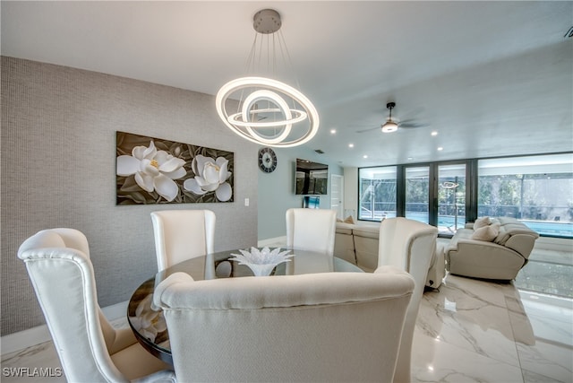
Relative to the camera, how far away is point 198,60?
2.07 meters

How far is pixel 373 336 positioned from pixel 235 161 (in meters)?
2.94

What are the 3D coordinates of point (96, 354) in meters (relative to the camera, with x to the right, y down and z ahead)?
(-0.64, 0.55, 0.76)

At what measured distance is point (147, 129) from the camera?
2.41 m

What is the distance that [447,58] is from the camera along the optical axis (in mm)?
2064

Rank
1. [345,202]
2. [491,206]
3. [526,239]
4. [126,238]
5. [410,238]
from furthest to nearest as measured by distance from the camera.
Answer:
[345,202] > [491,206] > [526,239] > [126,238] > [410,238]

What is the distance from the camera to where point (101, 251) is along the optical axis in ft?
6.97

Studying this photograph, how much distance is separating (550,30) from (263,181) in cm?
448

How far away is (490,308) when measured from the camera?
243 cm

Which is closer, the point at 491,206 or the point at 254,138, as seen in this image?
the point at 254,138

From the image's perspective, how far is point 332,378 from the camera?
0.47 m

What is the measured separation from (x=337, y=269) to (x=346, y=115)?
2733mm

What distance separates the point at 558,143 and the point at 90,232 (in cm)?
800

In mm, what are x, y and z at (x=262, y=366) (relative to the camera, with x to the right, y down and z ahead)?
(-46, 338, 436)

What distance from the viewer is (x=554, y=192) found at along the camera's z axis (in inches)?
219

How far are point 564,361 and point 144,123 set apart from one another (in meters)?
4.13

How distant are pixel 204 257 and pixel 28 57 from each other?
6.95 feet

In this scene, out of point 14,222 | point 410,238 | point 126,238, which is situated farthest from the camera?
point 126,238

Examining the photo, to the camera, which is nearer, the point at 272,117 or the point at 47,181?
the point at 47,181

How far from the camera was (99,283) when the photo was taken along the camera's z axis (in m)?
2.11

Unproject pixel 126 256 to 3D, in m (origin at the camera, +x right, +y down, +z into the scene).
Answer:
(-1.60, 0.65, 2.26)

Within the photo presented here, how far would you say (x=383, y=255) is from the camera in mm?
1421
